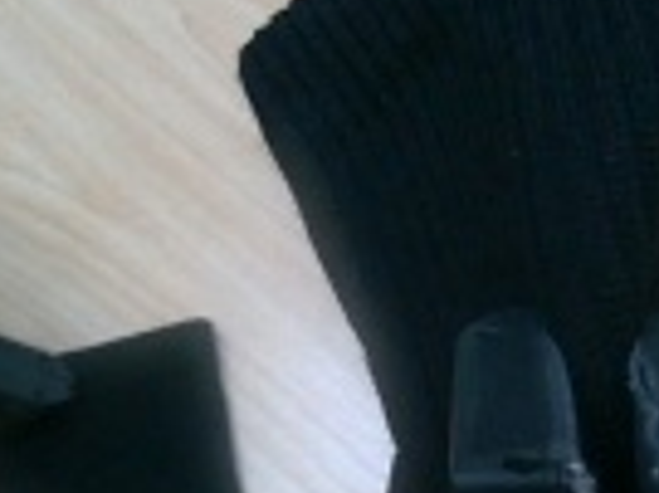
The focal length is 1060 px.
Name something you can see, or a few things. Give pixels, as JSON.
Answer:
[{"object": "sock", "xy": [544, 134]}]

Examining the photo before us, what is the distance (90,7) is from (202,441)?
245 millimetres

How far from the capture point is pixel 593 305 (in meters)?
0.104

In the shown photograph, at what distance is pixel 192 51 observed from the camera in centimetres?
47.5

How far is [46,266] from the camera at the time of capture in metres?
0.396

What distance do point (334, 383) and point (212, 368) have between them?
0.131 ft

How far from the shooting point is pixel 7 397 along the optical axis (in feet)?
1.062

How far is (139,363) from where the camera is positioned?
354 mm

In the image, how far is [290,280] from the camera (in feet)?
1.249

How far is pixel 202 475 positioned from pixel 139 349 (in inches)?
2.12

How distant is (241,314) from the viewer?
0.372m

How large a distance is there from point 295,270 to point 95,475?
0.332ft

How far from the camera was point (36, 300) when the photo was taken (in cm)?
38.6

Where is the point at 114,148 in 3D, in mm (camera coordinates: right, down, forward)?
(-82, -37, 437)

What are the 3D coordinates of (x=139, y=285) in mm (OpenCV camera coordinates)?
(-65, 15, 386)
